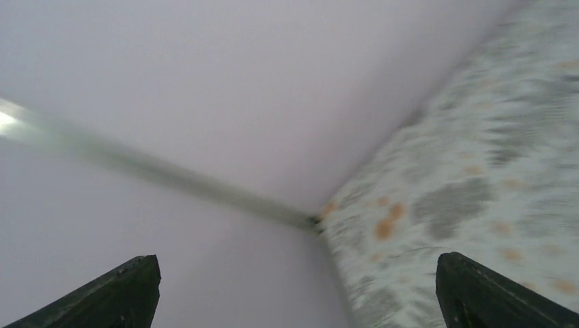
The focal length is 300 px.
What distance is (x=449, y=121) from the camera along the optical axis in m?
0.511

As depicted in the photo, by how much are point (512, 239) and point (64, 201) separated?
610mm

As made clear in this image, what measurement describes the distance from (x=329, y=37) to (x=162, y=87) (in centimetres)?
27.8

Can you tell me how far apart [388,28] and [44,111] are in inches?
22.19

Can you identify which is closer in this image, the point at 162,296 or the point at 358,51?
the point at 162,296

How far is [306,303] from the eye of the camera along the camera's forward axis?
1.820ft

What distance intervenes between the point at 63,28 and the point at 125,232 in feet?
0.977

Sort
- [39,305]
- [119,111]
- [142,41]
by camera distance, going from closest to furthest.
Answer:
1. [39,305]
2. [142,41]
3. [119,111]

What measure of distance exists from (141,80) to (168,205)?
0.215 m

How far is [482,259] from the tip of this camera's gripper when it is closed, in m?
0.405

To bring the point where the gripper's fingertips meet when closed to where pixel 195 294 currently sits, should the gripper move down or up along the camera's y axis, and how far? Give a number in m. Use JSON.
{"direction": "down", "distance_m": 0.160}

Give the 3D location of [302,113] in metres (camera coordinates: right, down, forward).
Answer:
(0.022, -0.092, 0.547)

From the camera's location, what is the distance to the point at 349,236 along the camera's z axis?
23.45 inches

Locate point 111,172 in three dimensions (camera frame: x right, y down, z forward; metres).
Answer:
(-0.306, 0.016, 0.501)

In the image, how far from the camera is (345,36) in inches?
18.62

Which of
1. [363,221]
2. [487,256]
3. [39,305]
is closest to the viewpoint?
[39,305]

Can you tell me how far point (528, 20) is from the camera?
0.466 m

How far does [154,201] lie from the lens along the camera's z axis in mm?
511

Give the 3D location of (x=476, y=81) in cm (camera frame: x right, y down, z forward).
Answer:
(31.7, -13.8, 49.8)

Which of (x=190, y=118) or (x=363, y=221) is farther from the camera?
(x=363, y=221)

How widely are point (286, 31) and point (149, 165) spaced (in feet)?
1.113

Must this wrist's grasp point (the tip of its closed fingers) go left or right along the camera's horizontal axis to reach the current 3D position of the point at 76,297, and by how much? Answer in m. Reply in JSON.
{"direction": "left", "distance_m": 0.050}

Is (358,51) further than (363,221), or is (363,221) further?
(363,221)

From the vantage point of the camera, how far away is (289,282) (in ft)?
1.860

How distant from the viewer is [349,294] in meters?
0.543

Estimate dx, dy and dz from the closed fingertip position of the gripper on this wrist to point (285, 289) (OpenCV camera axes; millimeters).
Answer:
(-12, 200, 454)

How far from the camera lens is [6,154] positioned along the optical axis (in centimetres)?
41.4
